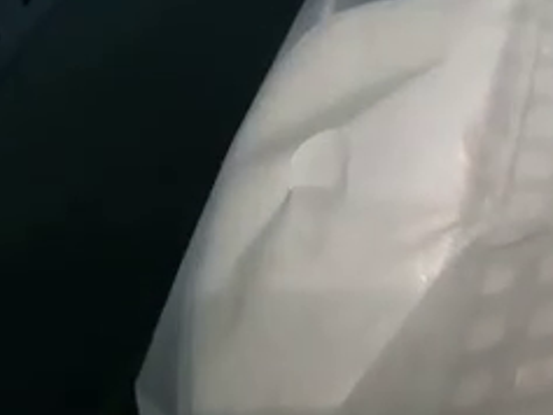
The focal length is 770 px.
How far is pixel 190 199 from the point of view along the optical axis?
1.027 ft

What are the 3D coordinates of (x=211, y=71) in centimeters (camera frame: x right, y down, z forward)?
(-2.5, -5.8, 34.5)

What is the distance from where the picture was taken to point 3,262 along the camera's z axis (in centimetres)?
31.0

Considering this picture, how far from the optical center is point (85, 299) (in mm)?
296

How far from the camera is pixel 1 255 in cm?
31.2

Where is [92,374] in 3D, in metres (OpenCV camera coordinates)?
(-0.060, 0.057, 0.277)

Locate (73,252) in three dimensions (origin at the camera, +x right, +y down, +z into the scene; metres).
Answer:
(-0.073, 0.017, 0.308)

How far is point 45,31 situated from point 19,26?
10 millimetres

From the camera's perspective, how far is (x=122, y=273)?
30.0cm

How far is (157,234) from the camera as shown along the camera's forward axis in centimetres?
30.7

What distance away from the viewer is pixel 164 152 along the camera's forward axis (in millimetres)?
327

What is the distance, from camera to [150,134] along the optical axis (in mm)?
334

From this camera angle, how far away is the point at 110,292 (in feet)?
0.97
